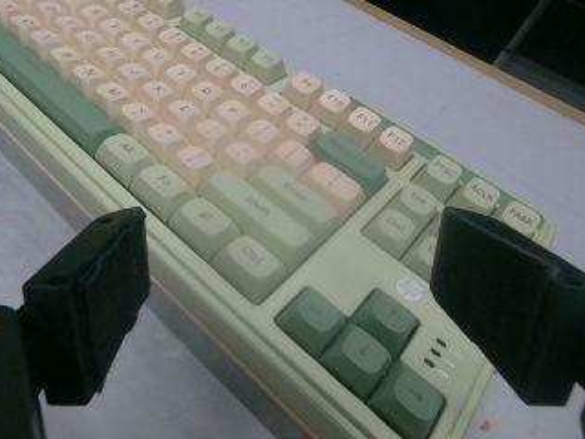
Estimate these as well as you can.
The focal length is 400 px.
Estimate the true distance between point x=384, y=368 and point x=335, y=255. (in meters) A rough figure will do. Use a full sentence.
A string stretched from point x=384, y=368 to point x=335, y=255 would measure 0.05m.

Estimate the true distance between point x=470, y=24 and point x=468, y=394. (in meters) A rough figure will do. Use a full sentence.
A string stretched from point x=470, y=24 to point x=468, y=394 would measure 1.72m.

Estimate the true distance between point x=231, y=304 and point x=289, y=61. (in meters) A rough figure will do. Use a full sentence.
A string stretched from point x=231, y=304 to point x=289, y=61 would measure 0.24m.

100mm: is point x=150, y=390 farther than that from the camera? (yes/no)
yes

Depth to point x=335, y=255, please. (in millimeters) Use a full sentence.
The estimated depth of point x=335, y=255 from the camera is 158mm.

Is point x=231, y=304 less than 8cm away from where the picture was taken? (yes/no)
no

